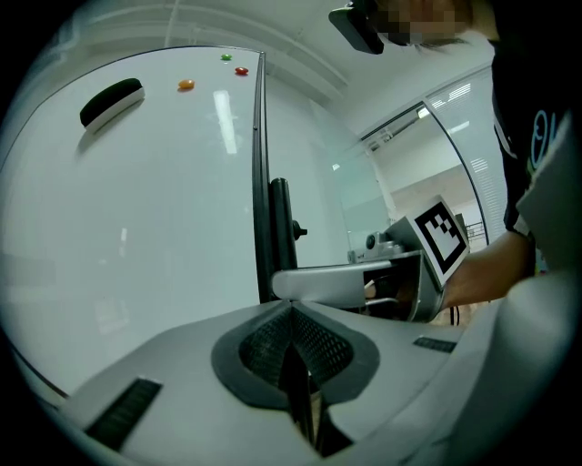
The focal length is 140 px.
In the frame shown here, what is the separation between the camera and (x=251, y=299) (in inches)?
23.51

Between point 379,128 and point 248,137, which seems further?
point 379,128

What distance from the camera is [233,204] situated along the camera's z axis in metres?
0.66

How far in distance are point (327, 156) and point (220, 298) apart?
1.51 meters

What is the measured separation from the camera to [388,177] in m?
2.32

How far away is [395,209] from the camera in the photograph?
2.32 metres

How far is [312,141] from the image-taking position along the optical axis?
1.21 m

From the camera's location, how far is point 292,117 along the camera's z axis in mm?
1137

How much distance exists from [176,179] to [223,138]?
38.9 centimetres

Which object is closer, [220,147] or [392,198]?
[220,147]

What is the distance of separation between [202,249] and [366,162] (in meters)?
1.47

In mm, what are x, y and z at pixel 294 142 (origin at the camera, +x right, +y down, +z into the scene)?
(32, -774, 1046)

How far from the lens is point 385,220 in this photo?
39.99 inches

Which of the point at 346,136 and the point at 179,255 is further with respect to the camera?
the point at 346,136

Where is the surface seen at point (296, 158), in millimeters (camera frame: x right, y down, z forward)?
(44, -588, 1006)

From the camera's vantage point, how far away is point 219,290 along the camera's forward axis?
527 millimetres

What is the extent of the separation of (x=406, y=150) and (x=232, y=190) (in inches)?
123.02

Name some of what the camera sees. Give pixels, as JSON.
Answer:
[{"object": "whiteboard", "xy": [136, 227]}, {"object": "black eraser", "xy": [111, 99]}]
